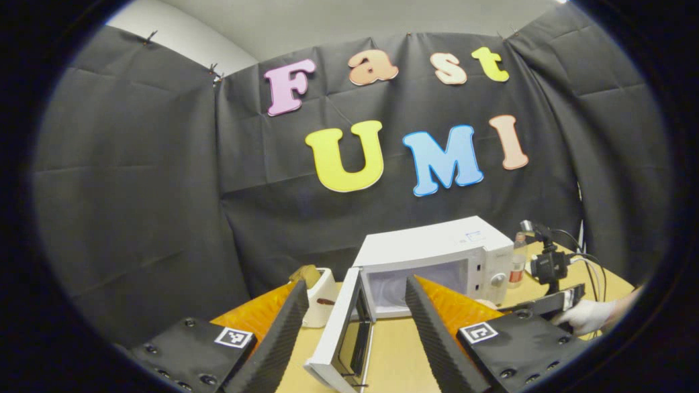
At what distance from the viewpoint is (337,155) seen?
0.973 meters

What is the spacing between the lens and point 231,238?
95.5 centimetres

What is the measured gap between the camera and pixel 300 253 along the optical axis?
983 mm

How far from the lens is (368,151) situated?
96.4cm

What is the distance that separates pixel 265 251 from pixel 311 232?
278 millimetres

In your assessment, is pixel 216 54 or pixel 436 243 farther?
pixel 216 54

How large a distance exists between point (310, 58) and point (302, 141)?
641mm

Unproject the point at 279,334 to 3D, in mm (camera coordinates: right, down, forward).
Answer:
(-34, 77, 80)

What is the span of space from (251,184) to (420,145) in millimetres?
843

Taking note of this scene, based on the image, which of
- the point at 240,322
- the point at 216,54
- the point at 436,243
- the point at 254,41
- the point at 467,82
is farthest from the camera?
the point at 254,41

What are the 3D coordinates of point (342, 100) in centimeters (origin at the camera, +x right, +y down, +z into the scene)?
(-3.5, -55.1, 99.3)

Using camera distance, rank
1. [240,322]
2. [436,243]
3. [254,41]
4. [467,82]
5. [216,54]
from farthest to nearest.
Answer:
1. [254,41]
2. [216,54]
3. [467,82]
4. [436,243]
5. [240,322]

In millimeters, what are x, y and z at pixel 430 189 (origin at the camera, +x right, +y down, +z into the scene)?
(372, -34, 941)

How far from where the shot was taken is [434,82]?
934 millimetres

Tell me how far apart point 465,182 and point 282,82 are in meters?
1.156

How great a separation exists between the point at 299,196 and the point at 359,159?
1.115ft

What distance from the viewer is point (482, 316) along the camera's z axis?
7.8cm

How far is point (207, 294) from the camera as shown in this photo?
720 millimetres

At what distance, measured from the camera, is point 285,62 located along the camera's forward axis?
1.028m

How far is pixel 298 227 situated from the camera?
97.8 cm

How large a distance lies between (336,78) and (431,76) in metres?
0.524

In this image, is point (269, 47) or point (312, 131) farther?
point (269, 47)
